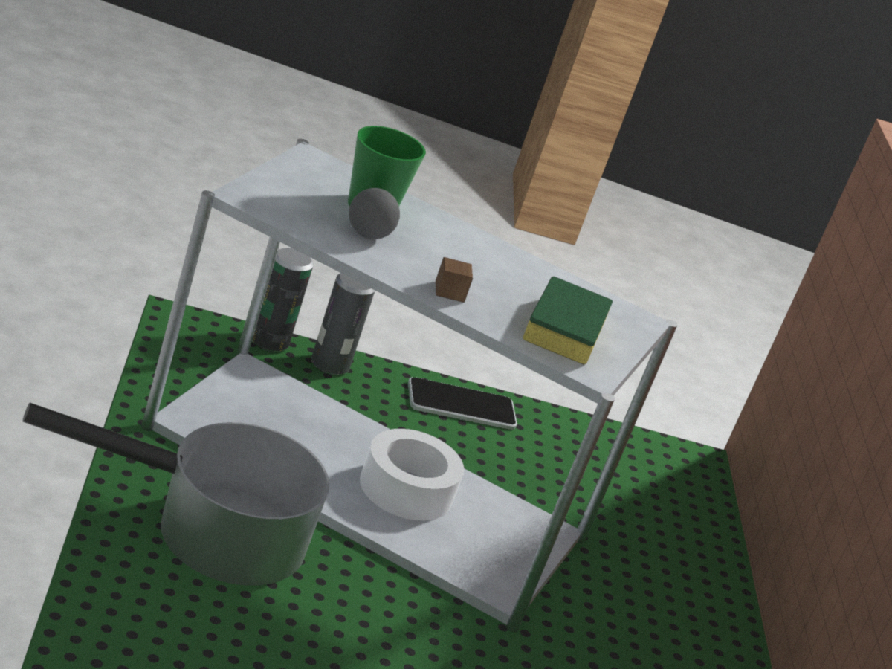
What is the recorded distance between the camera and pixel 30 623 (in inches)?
112.58

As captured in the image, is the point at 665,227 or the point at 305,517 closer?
the point at 305,517

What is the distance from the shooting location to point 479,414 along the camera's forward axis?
7.650 feet

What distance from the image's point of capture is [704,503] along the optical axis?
91.64 inches

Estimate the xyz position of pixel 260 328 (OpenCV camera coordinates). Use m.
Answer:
(-0.242, -0.008, 2.308)

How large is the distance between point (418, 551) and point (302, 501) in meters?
0.146

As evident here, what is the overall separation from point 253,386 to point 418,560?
349mm

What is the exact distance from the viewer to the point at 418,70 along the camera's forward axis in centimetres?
502.7

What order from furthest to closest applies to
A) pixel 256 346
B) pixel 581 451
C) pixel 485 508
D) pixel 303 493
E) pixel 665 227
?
pixel 665 227 → pixel 256 346 → pixel 485 508 → pixel 303 493 → pixel 581 451

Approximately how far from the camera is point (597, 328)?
74.21 inches

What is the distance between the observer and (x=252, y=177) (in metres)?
2.011

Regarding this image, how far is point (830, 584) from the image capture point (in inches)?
77.23

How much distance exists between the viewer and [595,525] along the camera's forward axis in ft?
7.245

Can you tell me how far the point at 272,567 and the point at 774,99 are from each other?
3302 mm

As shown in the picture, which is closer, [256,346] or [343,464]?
[343,464]

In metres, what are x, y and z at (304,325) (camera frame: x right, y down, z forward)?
(-0.312, -0.019, 3.898)

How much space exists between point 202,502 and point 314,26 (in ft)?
10.898
